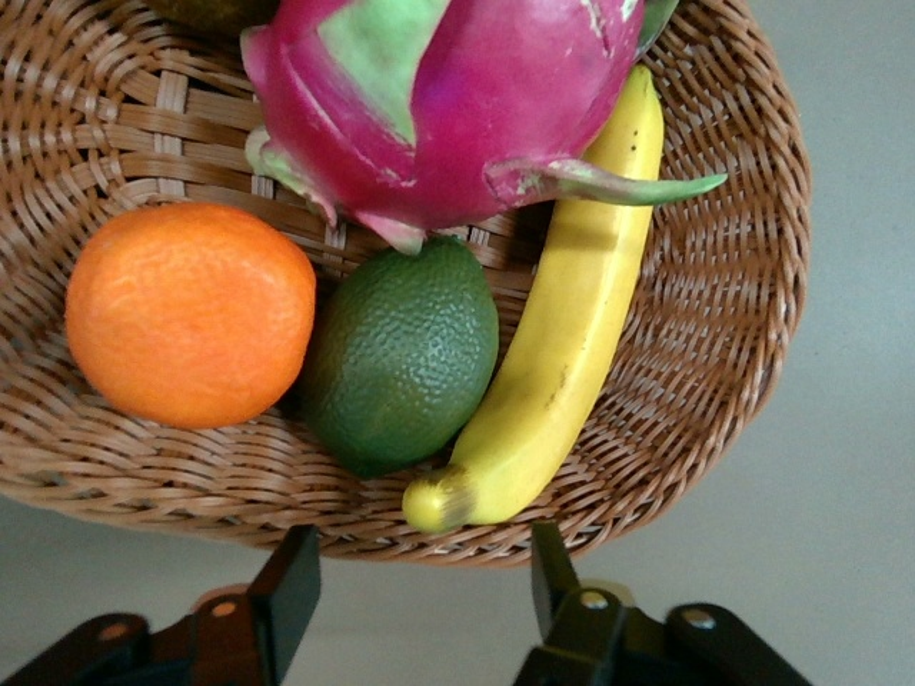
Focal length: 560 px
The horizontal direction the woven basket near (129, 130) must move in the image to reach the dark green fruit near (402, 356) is right.
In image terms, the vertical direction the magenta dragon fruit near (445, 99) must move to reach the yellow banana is down.
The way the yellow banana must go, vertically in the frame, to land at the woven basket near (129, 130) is up.
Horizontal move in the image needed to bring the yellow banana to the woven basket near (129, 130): left.
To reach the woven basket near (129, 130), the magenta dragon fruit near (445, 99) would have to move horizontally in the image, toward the left.
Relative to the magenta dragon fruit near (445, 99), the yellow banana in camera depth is farther.
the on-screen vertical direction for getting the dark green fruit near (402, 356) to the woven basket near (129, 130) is up
